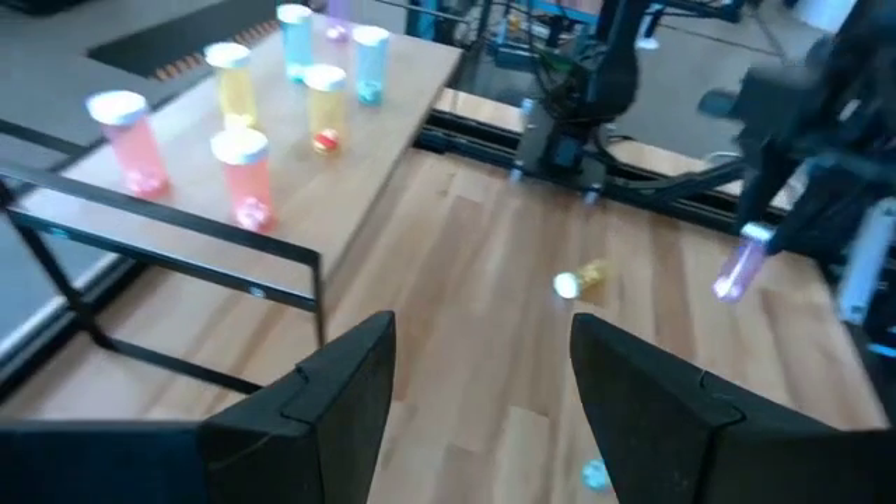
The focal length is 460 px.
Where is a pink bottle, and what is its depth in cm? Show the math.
Pixel: (116, 107)
Edge pixels: (110, 92), (160, 192)
Size in the image = √((160 - 110)² + (192 - 92)²) = 112 px
Physical size ≈ 6.4 cm
Depth = focal length · physical size / size in the image = 460 · 6.4 / 112 = 26.3 cm
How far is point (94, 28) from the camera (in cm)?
247.2
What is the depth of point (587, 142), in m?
0.60
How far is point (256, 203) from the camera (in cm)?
27.6
